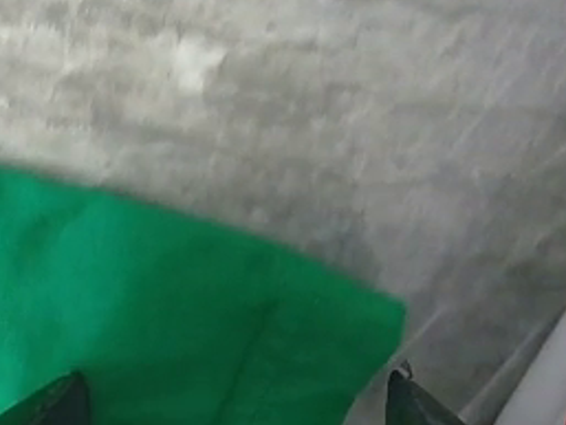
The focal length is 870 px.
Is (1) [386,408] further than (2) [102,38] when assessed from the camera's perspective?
Yes

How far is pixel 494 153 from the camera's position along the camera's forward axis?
0.471 ft

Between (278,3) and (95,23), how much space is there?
0.027 meters

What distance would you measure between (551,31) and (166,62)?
0.060 metres

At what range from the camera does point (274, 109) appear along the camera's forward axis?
137mm

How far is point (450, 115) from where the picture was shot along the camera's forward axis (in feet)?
0.461

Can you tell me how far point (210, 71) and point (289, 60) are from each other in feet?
0.040

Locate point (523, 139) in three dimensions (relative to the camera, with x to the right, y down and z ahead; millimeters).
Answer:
(39, -12, 143)

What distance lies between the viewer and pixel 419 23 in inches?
5.31

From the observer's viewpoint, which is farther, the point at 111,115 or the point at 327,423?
the point at 327,423

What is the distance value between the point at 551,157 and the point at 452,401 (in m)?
0.048

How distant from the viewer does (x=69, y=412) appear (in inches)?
5.30

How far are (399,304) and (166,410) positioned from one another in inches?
1.80

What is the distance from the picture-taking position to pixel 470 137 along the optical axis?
0.467 feet

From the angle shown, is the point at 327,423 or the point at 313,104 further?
the point at 327,423

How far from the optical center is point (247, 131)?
0.137 m

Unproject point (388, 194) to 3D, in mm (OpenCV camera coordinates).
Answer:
(17, -3, 144)

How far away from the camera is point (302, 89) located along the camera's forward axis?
0.136 meters

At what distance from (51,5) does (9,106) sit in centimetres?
1.7

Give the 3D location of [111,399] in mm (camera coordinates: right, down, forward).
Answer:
(-30, 33, 151)

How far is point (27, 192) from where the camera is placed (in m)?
0.137
